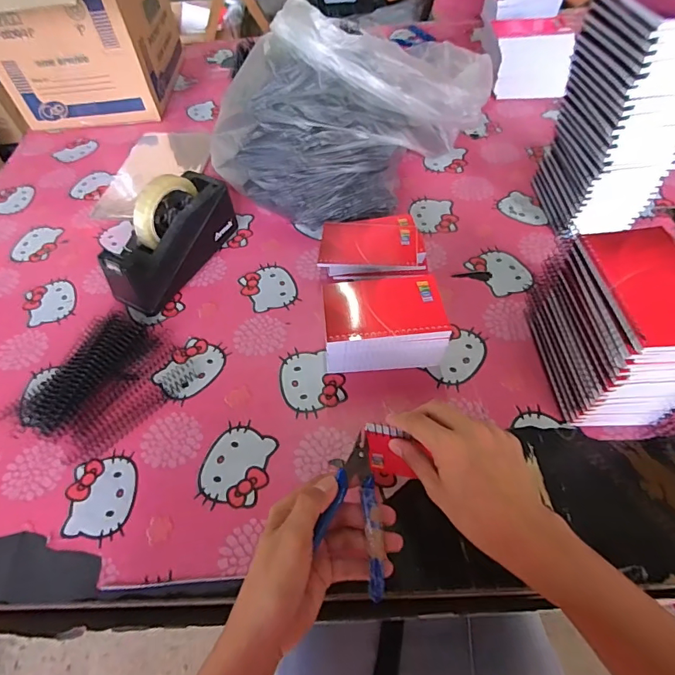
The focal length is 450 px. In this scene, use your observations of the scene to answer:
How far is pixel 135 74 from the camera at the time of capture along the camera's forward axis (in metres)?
0.81

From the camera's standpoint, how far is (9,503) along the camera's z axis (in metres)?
0.48

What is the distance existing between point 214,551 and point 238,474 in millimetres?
74

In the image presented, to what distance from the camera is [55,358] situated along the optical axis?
582 millimetres

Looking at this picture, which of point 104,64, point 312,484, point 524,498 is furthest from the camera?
point 104,64

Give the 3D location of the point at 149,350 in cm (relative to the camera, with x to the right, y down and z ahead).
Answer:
(-24.2, 1.4, 56.7)

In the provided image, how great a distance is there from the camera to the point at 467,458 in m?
0.35

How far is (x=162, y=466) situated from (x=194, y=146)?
2.604 feet

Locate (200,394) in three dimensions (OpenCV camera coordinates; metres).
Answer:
(-0.166, 0.066, 0.541)

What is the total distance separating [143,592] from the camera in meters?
0.43

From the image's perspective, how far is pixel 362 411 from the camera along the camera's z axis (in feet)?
1.72

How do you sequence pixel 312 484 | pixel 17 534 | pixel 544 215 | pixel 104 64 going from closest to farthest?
pixel 312 484 → pixel 17 534 → pixel 544 215 → pixel 104 64

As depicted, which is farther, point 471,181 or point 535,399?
point 471,181

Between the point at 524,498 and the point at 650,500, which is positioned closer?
the point at 524,498

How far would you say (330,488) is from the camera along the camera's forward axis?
37.9cm

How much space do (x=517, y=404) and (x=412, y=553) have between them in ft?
0.65

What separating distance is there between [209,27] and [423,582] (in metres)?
2.40

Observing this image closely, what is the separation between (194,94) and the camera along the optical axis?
96.3 cm

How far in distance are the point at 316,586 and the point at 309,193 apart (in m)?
0.48

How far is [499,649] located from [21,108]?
1.22 meters

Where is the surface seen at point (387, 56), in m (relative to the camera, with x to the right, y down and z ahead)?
(0.066, -0.374, 0.564)

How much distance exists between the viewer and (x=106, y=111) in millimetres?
869

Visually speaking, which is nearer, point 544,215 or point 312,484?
point 312,484
